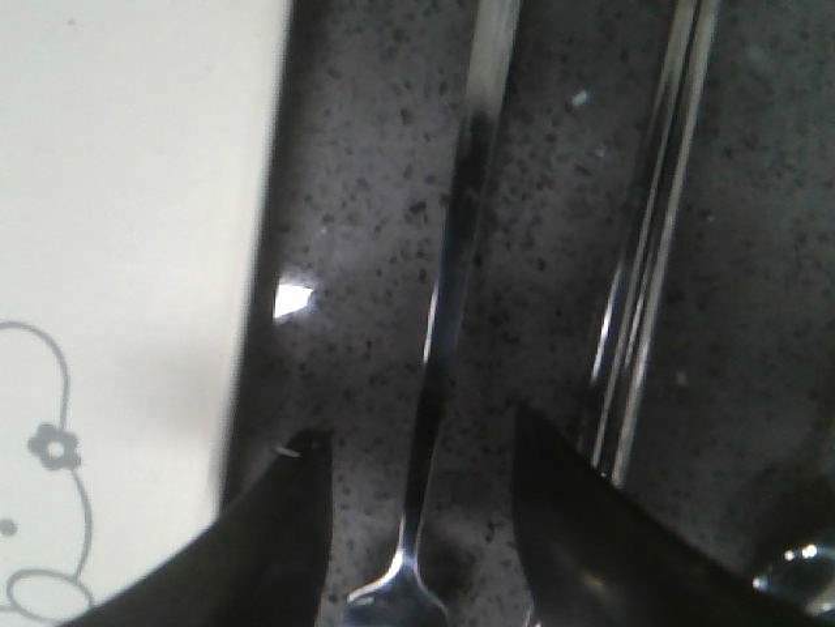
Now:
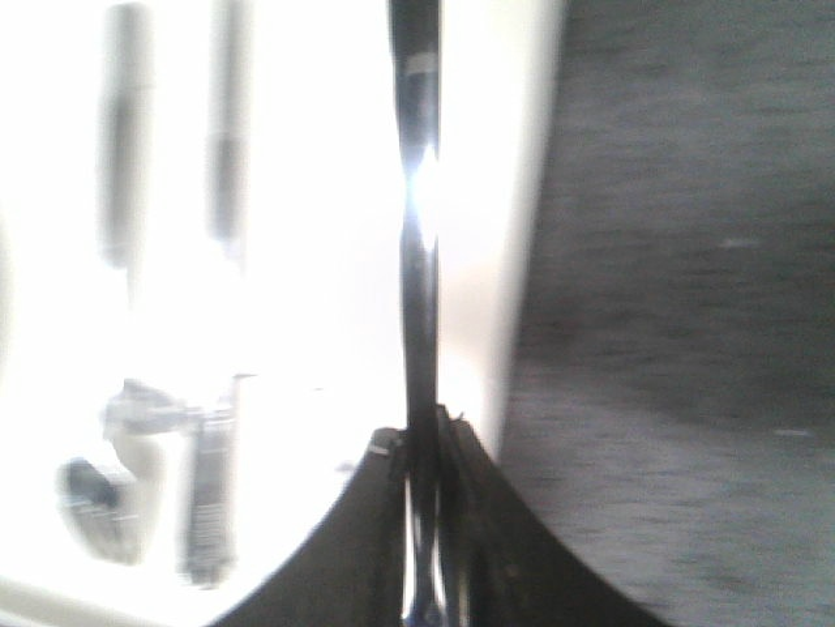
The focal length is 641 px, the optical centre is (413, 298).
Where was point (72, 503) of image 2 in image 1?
out of view
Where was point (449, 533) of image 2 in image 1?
on the gripper
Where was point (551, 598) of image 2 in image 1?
on the gripper
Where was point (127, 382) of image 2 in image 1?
out of view
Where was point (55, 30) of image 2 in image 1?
out of view
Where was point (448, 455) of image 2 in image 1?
on the gripper
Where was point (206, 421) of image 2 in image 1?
out of view
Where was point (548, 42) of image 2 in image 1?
out of view
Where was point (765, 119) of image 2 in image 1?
out of view
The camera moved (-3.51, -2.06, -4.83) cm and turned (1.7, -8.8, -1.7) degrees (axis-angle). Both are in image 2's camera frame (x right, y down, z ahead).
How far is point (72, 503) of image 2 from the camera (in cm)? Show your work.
Same point in image 1: out of view, so can't triangulate
Estimated depth ~ 22.1 cm
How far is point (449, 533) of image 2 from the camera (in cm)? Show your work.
Same point in image 1: it moves with the camera, so can't triangulate
Estimated depth ~ 9.5 cm
